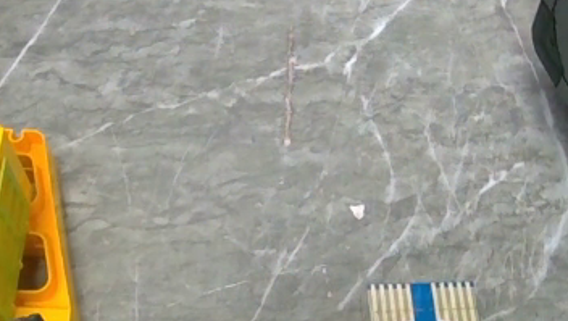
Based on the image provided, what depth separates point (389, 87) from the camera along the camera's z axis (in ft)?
1.657

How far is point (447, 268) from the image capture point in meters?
0.435

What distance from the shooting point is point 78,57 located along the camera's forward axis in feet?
1.640

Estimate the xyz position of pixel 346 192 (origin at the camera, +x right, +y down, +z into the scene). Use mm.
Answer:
(40, 22, 458)

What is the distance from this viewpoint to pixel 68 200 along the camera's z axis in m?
0.441

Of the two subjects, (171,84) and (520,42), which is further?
(520,42)

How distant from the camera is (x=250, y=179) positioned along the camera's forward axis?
45.9 centimetres

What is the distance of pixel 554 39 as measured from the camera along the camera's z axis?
17.22 inches

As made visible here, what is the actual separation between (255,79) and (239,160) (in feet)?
0.220

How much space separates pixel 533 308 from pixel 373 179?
0.426 feet

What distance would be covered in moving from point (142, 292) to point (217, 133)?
0.122 meters

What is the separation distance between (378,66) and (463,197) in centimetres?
11.6

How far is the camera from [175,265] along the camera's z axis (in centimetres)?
42.3

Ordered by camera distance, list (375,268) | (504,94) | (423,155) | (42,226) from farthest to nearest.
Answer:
(504,94), (423,155), (375,268), (42,226)

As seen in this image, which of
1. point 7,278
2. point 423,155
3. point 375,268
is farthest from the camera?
point 423,155

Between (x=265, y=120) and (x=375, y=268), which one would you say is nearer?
(x=375, y=268)

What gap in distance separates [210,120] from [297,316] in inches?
5.93

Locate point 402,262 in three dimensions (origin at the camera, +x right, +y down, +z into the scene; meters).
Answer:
(0.074, 0.064, 0.435)

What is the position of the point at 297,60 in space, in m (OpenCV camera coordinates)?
(0.010, -0.070, 0.512)

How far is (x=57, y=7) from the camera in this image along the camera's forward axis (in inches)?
20.57

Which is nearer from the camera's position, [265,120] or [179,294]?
[179,294]

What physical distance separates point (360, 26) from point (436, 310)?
0.230 meters

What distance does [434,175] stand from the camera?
0.470 metres
